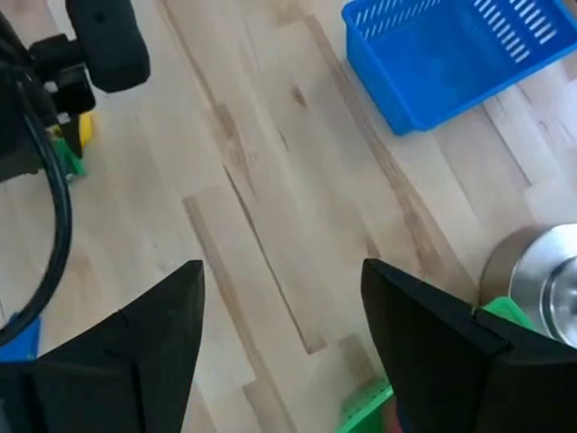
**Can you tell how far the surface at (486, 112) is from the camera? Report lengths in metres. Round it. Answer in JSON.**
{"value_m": 0.36}

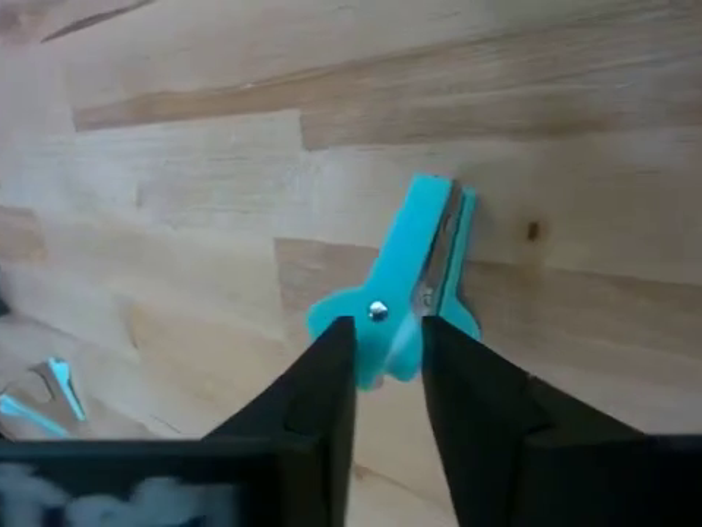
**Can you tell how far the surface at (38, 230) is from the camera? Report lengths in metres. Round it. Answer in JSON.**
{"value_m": 0.31}

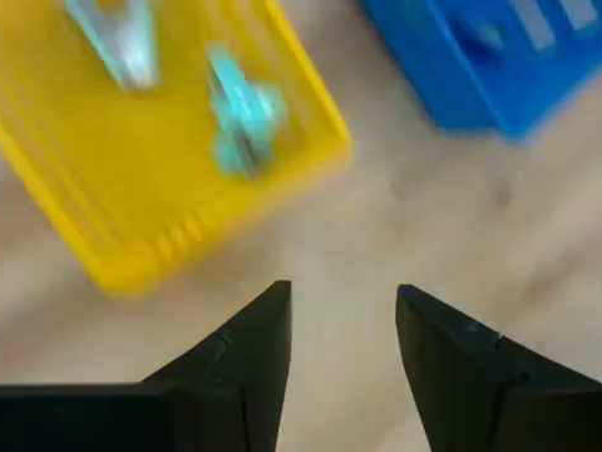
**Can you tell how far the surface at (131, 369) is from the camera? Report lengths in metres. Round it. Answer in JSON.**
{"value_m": 0.20}

